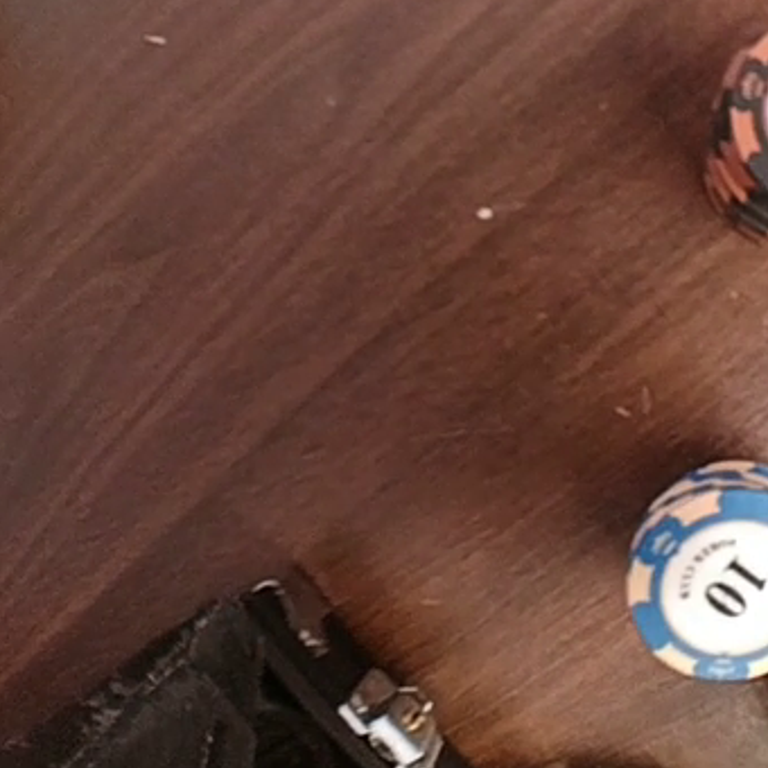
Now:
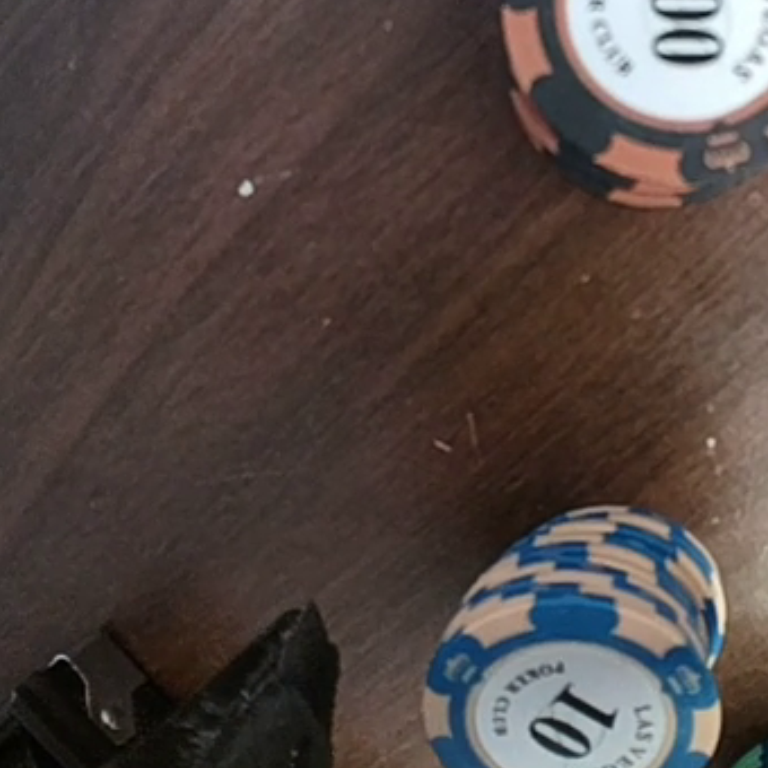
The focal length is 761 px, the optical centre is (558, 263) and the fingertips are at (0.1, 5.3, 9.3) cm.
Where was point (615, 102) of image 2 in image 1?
out of view
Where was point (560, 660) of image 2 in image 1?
[734, 536]
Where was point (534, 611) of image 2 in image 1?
[720, 498]
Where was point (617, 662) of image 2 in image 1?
out of view
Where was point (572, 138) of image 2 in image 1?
out of view
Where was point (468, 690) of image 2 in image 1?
[667, 561]
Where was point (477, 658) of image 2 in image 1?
[677, 534]
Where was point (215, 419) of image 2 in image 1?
[439, 387]
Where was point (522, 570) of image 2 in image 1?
[699, 483]
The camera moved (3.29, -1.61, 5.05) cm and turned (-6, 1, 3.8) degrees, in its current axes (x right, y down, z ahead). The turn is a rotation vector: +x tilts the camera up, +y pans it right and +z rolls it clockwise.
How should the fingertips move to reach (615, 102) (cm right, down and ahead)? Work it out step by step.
Match in image 1: out of view, so can't triangulate
Depth by eye ≈ 8.0 cm
Right of the camera = (x - centre x) * depth / focal length = (615 - 558) * 8.0 / 761 = 0.6 cm
Down from the camera = (y - centre y) * depth / focal length = (102 - 263) * 8.0 / 761 = -1.7 cm
From the fingertips = (right, down, depth) - fingertips = (0.6, -1.7, 8.0) - (0.1, 5.3, 9.3) = (0.5, -7.0, -1.3) cm
Between the fingers? no
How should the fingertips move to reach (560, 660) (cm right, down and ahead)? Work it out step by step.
Match in image 1: (734, 536)
Lens distortion: significant, but it mostly cancels in the depth
With the camera's turn undone = (734, 536) rotated by (6, -1, -3.8) degrees = (729, 437)
Disparity in y = 437 - 660 = -223 px
Pixels from centre = 437 - 263 = 174 px
Depth = (focal length * move down - pixels from centre * move ahead) / disparity = (761 * (-1.61) - 174 * 5.05) / (-223) = (-1225.21 - 878.7) / (-223) = -2103.91 / (-223) = 9.4 cm
Right of the camera ≈ 0.0 cm
Down from the camera ≈ 5.4 cm
From the fingertips = (right, down, depth) - fingertips = (0.0, 5.4, 9.4) - (0.1, 5.3, 9.3) = (-0.1, 0.1, 0.1) cm
Between the fingers? yes
